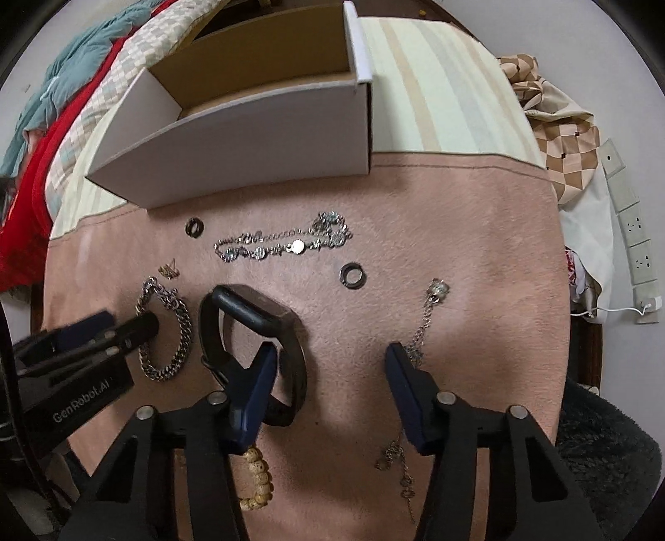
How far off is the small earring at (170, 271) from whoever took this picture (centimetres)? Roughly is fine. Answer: 15 centimetres
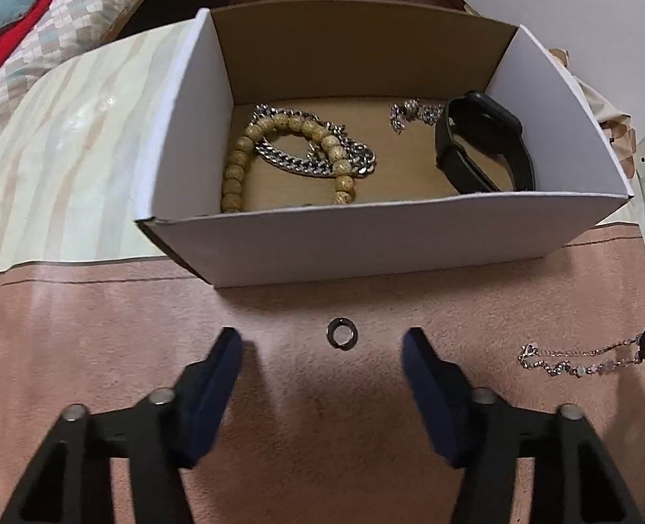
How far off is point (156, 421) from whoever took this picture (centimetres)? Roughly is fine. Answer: 6 centimetres
